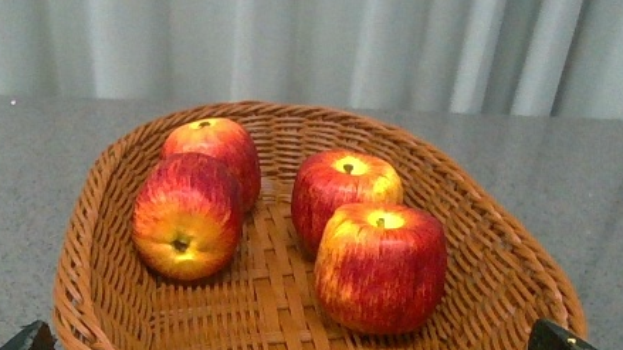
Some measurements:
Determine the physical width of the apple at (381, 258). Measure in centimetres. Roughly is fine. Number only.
6
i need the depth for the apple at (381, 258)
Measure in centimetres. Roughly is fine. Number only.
27
